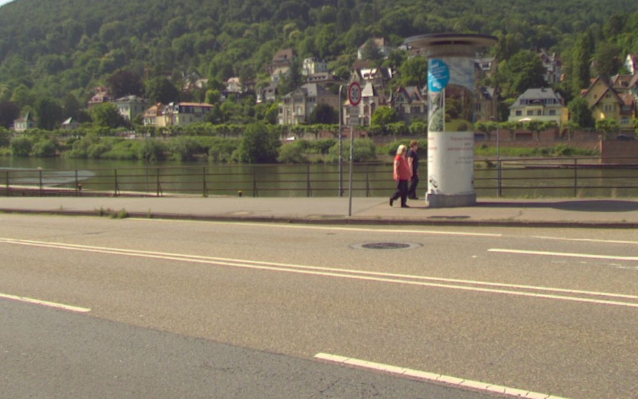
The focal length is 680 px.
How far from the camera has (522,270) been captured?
911cm

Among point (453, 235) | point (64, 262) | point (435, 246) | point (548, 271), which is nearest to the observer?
point (548, 271)

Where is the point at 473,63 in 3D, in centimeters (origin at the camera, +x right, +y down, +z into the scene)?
(395, -337, 1723)

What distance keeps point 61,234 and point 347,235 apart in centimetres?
627

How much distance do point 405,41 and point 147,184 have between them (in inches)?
453

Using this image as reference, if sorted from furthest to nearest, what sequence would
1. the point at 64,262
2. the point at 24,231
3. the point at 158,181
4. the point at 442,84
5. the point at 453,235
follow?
the point at 158,181 → the point at 442,84 → the point at 24,231 → the point at 453,235 → the point at 64,262

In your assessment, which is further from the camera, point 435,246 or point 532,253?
point 435,246

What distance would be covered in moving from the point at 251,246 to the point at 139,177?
530 inches

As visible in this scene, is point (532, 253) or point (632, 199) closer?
point (532, 253)

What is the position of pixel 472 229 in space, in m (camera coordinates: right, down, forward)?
(3.22, 0.59, 14.46)

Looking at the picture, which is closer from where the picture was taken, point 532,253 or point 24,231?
point 532,253

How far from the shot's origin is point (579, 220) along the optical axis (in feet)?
46.4

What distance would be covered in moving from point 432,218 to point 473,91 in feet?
12.9

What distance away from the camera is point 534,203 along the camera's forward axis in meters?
17.5

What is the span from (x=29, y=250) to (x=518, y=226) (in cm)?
964

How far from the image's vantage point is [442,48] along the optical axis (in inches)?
670

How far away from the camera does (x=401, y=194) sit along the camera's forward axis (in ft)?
58.3

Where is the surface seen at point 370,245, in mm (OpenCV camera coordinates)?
(914, 774, 12106)

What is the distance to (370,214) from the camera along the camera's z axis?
1684cm

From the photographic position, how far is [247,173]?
22.8 meters

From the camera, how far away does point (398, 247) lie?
11.8 m

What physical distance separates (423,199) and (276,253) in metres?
9.15

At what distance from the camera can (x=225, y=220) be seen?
57.4 ft
